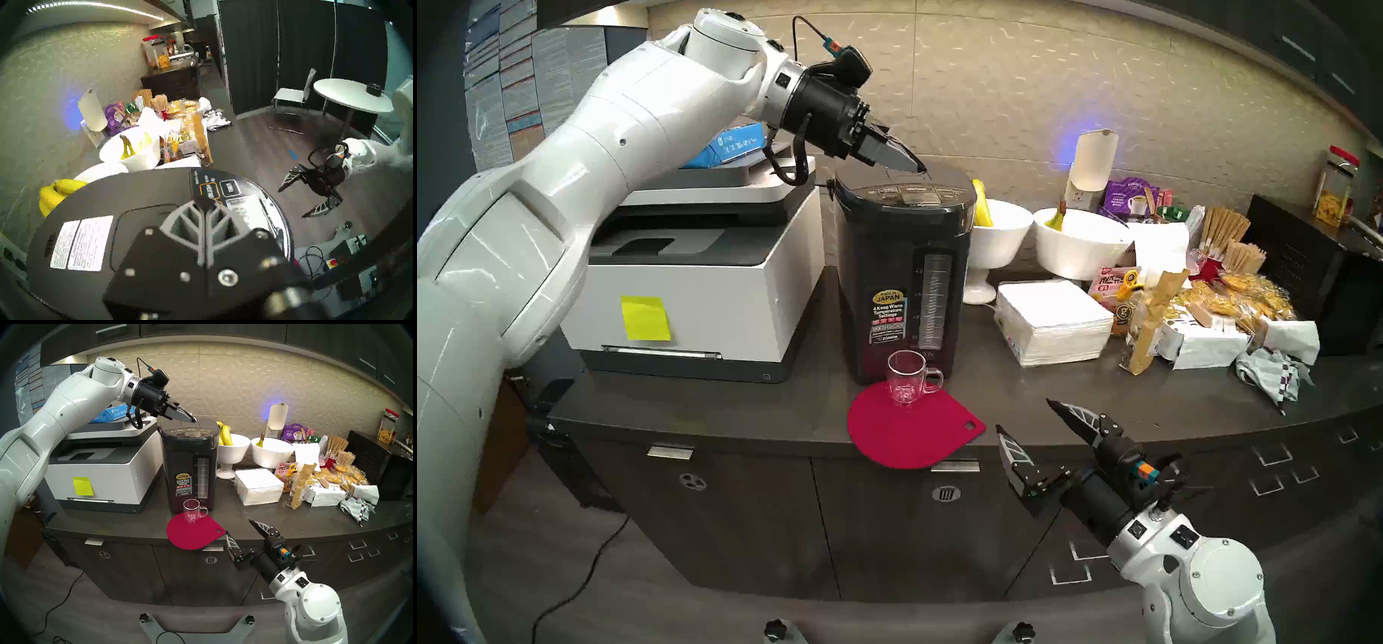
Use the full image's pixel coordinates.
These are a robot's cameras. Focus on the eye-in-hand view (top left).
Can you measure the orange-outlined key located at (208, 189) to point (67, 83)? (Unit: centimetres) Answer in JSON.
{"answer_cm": 64}

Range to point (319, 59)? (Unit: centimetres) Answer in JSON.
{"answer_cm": 219}

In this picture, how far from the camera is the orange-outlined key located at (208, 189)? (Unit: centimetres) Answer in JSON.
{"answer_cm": 16}

